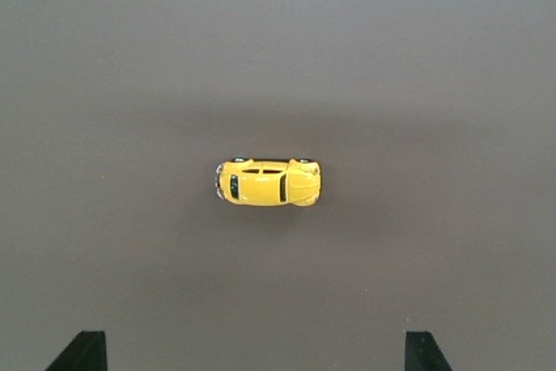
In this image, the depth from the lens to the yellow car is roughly 20 inches.
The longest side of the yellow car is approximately 4 inches.
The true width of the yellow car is 2 inches.
